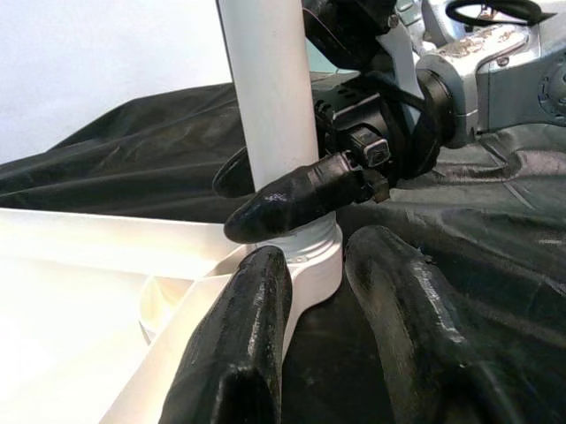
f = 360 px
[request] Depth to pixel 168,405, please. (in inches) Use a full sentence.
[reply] Pixel 168,405 is at a depth of 2.2 inches.
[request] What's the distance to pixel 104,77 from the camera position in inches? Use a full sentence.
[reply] The camera's distance to pixel 104,77 comes out to 23.0 inches.
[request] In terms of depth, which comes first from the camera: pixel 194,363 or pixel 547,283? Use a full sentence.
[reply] Of pixel 194,363 and pixel 547,283, the lower depth value goes to pixel 194,363.
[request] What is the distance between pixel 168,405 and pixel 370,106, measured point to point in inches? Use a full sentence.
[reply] A straight line from pixel 168,405 to pixel 370,106 would be 6.6 inches long.
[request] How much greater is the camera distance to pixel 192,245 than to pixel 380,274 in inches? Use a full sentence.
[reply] Behind pixel 380,274, at a greater camera distance, sits pixel 192,245, by 6.2 inches.
